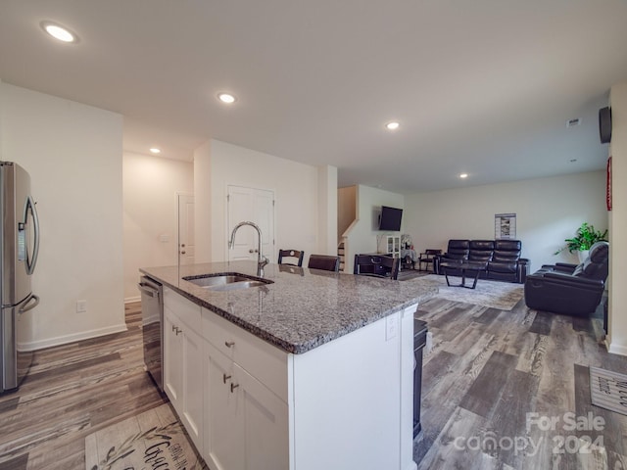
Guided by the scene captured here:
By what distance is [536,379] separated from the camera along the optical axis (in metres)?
2.09

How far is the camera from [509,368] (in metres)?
2.25

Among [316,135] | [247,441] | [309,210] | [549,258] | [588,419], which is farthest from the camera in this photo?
[549,258]

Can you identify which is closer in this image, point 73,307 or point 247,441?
point 247,441

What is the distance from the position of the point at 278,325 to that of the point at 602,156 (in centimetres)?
691

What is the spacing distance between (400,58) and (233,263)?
242 centimetres

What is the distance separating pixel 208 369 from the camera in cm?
120

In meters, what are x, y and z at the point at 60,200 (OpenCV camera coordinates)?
(-2.68, -0.37, 2.64)

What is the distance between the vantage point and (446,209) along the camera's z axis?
26.6 feet

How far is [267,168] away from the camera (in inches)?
178

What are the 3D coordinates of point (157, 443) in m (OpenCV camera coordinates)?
(-0.90, 1.20, 1.45)

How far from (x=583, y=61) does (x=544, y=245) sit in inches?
233

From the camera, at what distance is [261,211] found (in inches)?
172

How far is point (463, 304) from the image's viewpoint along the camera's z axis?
4270 mm

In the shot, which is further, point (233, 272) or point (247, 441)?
point (233, 272)

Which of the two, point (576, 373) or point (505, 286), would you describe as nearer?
point (576, 373)

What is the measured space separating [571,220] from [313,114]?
7.08 meters

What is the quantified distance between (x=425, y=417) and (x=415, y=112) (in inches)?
118

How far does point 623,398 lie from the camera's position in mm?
1847

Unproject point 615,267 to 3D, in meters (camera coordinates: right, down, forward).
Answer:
(3.01, 0.33, 2.48)

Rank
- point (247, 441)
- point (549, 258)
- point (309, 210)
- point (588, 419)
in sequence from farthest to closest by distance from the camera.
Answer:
point (549, 258)
point (309, 210)
point (588, 419)
point (247, 441)

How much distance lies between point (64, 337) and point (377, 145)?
469cm

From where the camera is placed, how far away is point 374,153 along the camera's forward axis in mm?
4449
